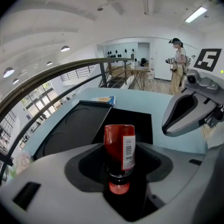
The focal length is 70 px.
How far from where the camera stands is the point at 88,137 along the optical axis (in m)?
0.136

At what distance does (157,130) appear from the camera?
189 mm

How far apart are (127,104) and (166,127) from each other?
231 mm

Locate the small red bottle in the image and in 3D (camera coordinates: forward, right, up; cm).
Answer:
(119, 146), at (7.7, 0.9, -4.3)

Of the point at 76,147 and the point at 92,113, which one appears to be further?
the point at 92,113

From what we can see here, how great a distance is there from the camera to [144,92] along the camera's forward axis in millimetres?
382

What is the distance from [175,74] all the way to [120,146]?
1985 millimetres

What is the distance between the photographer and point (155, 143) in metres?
0.160

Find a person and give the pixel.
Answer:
(180,57)

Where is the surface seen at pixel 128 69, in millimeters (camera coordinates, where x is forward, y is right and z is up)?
(1429, 394, 1043)

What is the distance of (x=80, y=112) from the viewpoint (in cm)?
20.5

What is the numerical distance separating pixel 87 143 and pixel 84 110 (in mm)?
112

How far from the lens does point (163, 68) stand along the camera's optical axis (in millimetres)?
2728

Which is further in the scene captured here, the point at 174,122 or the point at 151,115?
the point at 151,115

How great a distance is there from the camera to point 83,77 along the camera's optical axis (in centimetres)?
433.3

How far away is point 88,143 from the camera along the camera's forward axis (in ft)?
0.412

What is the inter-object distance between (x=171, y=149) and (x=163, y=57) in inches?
185.74

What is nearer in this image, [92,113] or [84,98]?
[92,113]

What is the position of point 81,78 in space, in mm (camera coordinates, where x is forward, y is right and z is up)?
(4350, -2233, 2404)
